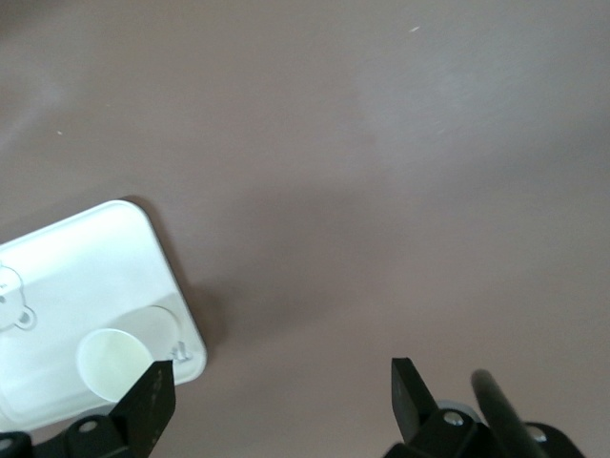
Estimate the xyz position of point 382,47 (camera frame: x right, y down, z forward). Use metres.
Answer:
(0.071, -0.173, 0.347)

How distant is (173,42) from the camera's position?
36.4 cm

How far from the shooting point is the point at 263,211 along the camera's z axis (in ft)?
1.267

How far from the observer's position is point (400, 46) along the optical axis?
0.346 m

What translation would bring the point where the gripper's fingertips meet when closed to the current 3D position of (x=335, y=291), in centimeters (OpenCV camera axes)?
(4.1, 0.5, 23.1)

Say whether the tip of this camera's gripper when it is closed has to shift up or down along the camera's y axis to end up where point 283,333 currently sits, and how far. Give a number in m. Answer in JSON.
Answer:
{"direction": "down", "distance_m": 0.054}

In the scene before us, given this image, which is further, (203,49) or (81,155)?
(81,155)

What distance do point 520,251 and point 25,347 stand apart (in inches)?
22.31

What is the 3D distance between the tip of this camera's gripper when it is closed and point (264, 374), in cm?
27.9

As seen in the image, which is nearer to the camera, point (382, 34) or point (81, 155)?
point (382, 34)

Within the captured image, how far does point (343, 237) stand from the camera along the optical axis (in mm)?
383

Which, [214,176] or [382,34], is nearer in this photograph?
[382,34]

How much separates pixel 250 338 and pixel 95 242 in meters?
0.200

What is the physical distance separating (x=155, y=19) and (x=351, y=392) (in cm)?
44.2

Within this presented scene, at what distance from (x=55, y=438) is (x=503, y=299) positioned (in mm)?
389

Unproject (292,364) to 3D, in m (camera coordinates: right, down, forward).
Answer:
(-0.017, 0.150, 0.414)

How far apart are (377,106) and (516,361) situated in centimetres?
30.3

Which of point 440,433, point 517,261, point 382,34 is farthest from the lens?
point 517,261

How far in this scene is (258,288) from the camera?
0.402 meters

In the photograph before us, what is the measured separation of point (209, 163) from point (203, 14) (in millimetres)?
143

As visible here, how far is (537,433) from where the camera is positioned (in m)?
0.094

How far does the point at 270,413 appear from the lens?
16.85 inches

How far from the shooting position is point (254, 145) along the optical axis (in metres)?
0.375

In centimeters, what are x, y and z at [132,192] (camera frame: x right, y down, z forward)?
(-18.8, -4.1, 39.5)

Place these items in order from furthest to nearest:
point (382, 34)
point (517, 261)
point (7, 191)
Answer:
point (7, 191)
point (517, 261)
point (382, 34)

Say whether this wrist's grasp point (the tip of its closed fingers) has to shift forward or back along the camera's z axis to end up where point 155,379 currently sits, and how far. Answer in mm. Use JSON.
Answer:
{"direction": "back", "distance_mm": 31}

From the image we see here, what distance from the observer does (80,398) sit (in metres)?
0.442
